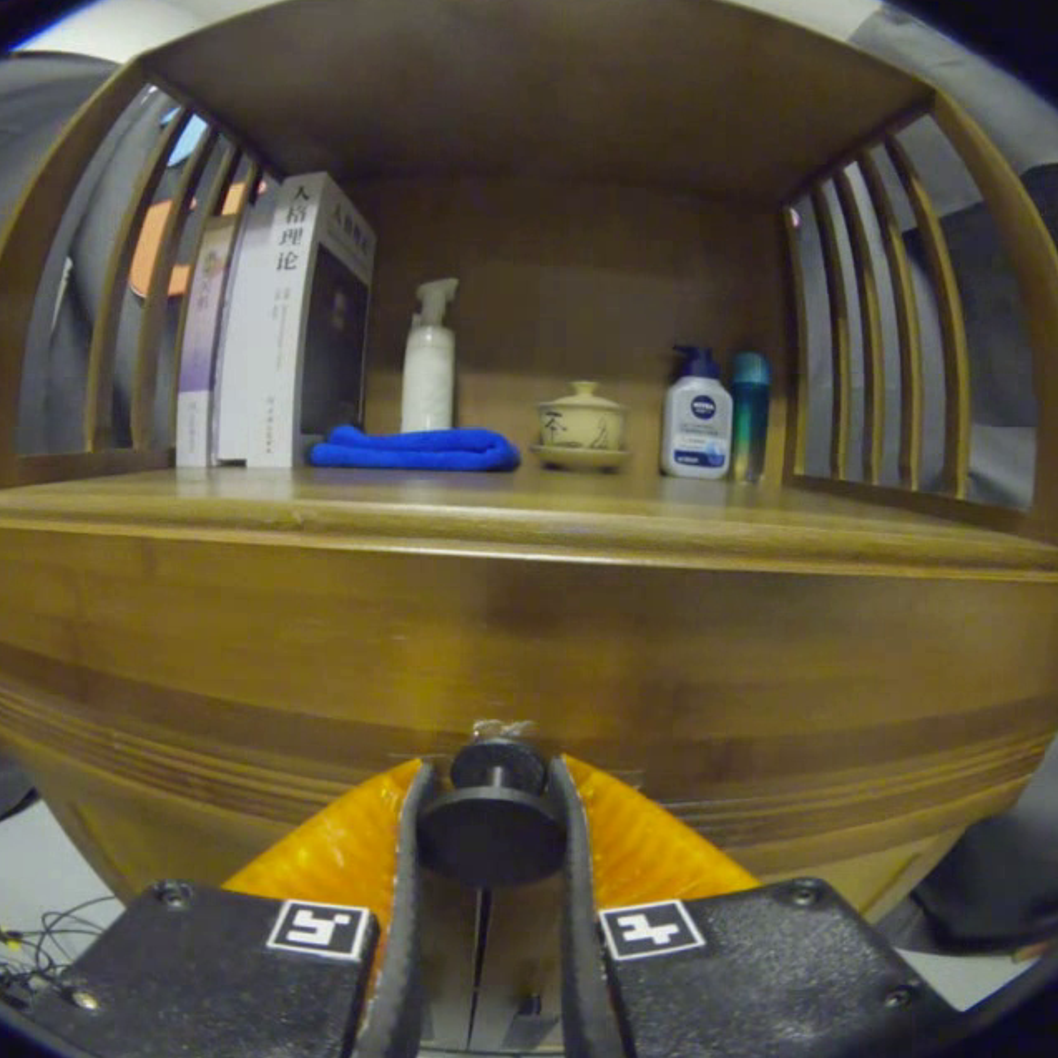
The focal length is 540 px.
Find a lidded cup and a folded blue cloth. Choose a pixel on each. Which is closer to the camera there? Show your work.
Lidded cup: at (580, 426), depth ≈ 39.9 cm
Folded blue cloth: at (414, 449), depth ≈ 35.0 cm
Depths: 35.0 < 39.9
Closer to the camera: folded blue cloth
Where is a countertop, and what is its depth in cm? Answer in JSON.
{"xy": [504, 522], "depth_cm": 15.9}
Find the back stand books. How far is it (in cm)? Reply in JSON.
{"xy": [269, 323], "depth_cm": 31.2}
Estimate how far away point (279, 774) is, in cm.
16.0
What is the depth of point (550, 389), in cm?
47.1
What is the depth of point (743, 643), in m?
0.15
